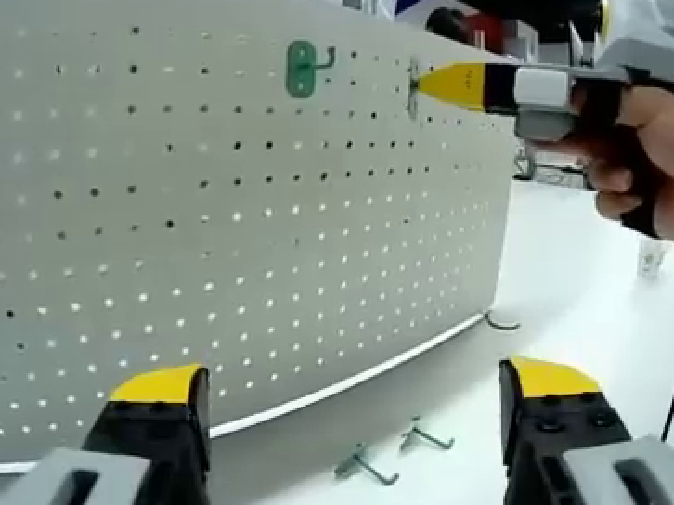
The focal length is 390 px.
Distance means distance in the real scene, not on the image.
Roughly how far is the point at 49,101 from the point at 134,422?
0.209 meters

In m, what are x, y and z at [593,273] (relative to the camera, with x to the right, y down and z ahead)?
(0.534, 0.067, 0.702)

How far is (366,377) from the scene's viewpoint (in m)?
0.429

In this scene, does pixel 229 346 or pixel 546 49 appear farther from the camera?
pixel 546 49

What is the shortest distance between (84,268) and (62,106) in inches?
4.15

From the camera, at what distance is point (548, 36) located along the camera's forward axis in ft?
14.096

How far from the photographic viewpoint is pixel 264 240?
0.995 feet

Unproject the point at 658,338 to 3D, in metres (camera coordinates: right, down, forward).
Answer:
(0.478, 0.158, 0.439)

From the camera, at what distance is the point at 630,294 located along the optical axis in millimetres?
593

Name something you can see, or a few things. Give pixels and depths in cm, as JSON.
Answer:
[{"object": "pegboard", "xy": [123, 233], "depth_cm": 23.6}]

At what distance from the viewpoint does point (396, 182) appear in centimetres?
37.1

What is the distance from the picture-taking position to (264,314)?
32.5cm

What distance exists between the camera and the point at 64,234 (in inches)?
8.31

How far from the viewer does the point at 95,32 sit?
18.1cm

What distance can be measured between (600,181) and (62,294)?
0.357m

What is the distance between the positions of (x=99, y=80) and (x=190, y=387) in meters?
0.201

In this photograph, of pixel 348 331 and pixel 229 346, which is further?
pixel 348 331

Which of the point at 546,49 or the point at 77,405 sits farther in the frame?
the point at 546,49
